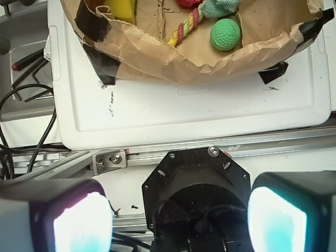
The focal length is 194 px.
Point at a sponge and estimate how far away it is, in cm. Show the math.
Location: (122, 0)
Edges: (105, 0), (136, 2)
Apparent span = √((136 - 105)² + (2 - 0)²) = 31 px
Physical span ≈ 4.2 cm
Distance = focal length × physical span / apparent span = 194 × 4.2 / 31 = 26.3 cm
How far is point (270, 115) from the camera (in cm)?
27.5
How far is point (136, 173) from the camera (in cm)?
29.3
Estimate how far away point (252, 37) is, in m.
0.267
